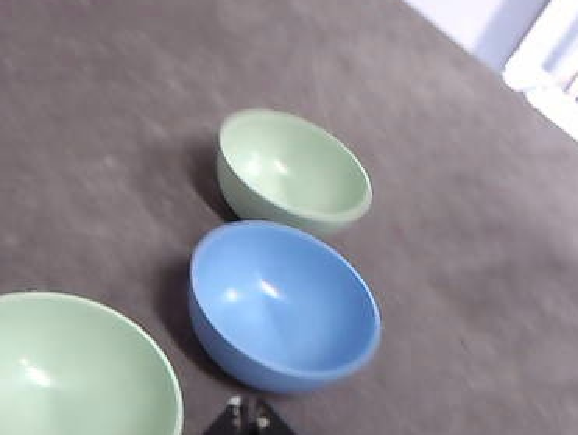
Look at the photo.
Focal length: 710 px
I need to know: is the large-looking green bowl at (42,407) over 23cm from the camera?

yes

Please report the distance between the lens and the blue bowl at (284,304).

53.8cm

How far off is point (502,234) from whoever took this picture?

77.1cm

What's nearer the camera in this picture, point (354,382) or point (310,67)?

point (354,382)

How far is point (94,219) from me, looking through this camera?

54.0cm

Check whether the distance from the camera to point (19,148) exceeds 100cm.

no

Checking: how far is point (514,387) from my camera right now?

59.2cm

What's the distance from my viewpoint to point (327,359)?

49.5cm

